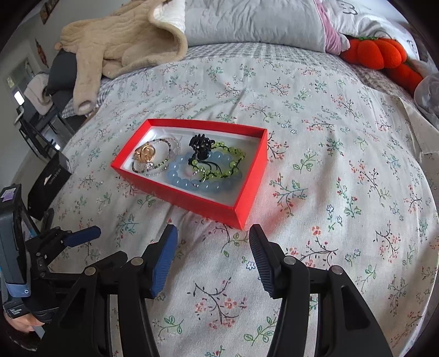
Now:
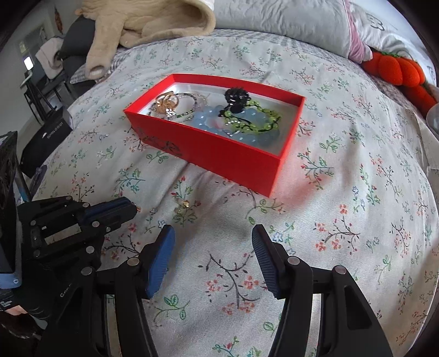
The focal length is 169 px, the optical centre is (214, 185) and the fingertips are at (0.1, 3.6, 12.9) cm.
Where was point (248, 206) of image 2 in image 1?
[223, 242]
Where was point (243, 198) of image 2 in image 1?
[218, 235]
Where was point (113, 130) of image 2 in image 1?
[107, 176]
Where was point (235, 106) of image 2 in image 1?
[201, 152]
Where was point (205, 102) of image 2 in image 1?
[178, 147]
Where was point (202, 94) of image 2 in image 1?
[176, 138]
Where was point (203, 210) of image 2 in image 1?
[188, 248]
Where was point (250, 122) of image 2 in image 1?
[217, 165]
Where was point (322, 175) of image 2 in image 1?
[294, 200]
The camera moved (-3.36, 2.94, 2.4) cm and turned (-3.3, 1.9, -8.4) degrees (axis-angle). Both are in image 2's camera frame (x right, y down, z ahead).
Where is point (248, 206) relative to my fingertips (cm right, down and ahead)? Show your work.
Match in image 1: (223, 242)
Lens distortion: small
Without the rotation = (223, 242) rotated by (3.3, -1.9, 8.4) degrees = (210, 232)
Disparity in x = 210 − 248 = -38 px
Pixels from centre = 210 − 214 = -4 px
Depth = (focal length × move right − pixels from centre × move ahead) / disparity = (169 × (-3.36) − (-4) × 2.4) / (-38) = (-567.84 − (-9.6)) / (-38) = -558.24 / (-38) = 14.7 cm
Right of the camera = (x − centre x) × depth / focal length = (248 − 214) × 14.7 / 169 = 3.0 cm
Down from the camera = (y − centre y) × depth / focal length = (206 − 185) × 14.7 / 169 = 1.8 cm
Offset = (right, down, depth) − fingertips = (3.0, 1.8, 14.7) − (0.1, 3.6, 12.9) = (2.9, -1.8, 1.8) cm
Between the fingers? no
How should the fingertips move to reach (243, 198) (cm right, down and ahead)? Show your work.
Match in image 1: (218, 235)
Lens distortion: small
Without the rotation = (218, 235) rotated by (3.3, -1.9, 8.4) degrees = (206, 224)
Disparity in x = 206 − 243 = -37 px
Pixels from centre = 206 − 214 = -8 px
Depth = (focal length × move right − pixels from centre × move ahead) / disparity = (169 × (-3.36) − (-8) × 2.4) / (-37) = (-567.84 − (-19.2)) / (-37) = -548.64 / (-37) = 14.8 cm
Right of the camera = (x − centre x) × depth / focal length = (243 − 214) × 14.8 / 169 = 2.5 cm
Down from the camera = (y − centre y) × depth / focal length = (198 − 185) × 14.8 / 169 = 1.1 cm
Offset = (right, down, depth) − fingertips = (2.5, 1.1, 14.8) − (0.1, 3.6, 12.9) = (2.4, -2.5, 1.9) cm
Between the fingers? no
